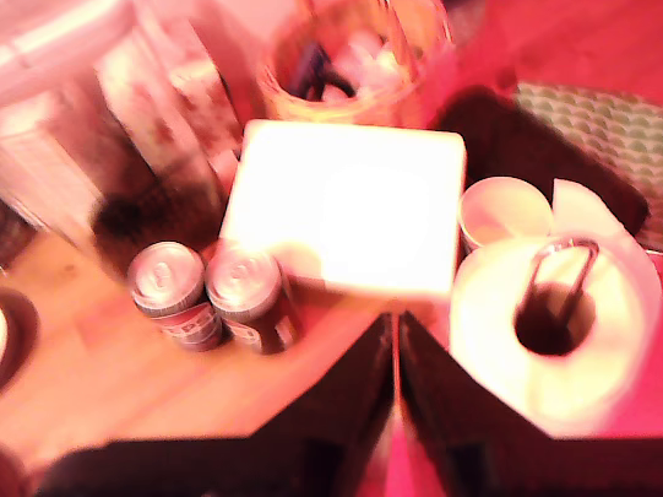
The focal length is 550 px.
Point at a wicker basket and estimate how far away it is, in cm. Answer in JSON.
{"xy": [420, 30], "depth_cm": 62.3}
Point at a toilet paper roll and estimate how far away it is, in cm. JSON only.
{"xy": [568, 393], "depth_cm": 27.6}
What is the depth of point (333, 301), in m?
0.552
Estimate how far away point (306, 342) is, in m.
0.531
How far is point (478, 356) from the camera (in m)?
0.290
